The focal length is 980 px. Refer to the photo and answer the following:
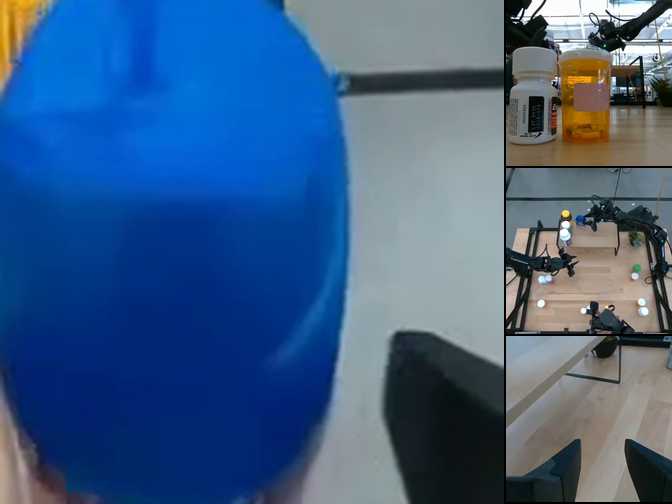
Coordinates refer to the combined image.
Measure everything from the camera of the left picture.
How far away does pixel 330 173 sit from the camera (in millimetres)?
93

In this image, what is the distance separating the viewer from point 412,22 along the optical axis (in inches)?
80.16

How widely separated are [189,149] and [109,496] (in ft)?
0.119

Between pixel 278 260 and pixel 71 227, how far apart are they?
19mm

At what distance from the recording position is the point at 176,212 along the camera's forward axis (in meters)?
0.085

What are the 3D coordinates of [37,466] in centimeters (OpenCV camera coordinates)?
(-2.2, 2.2, 9.9)

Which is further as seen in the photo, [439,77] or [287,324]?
[439,77]

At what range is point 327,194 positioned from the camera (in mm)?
93

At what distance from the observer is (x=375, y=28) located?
200.4 centimetres

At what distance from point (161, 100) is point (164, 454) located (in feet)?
0.110

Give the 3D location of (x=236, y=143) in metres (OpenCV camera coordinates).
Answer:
(-0.002, -0.010, 0.087)

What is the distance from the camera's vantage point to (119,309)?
0.088 metres

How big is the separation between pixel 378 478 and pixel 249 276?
1198 millimetres

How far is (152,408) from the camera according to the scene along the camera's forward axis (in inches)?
3.63

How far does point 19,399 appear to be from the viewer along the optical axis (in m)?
0.095

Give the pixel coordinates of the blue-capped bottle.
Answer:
[158,260]

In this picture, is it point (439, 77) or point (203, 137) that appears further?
point (439, 77)
